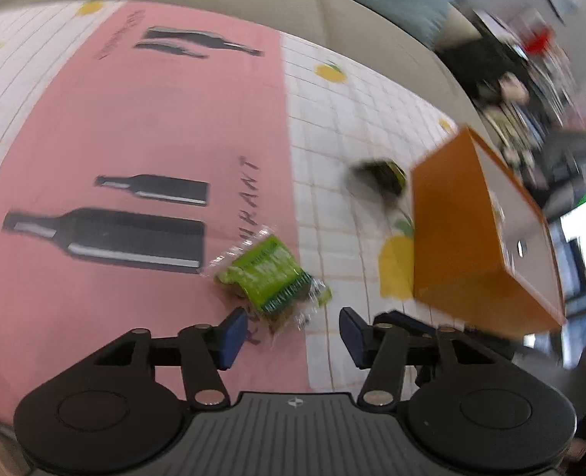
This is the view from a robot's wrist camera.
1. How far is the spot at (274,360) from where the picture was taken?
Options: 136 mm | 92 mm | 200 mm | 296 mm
200 mm
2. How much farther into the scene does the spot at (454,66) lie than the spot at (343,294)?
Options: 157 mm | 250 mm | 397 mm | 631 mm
631 mm
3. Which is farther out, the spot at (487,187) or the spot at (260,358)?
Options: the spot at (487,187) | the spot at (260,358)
the spot at (487,187)
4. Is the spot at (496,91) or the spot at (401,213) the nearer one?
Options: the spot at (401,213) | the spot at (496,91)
the spot at (401,213)
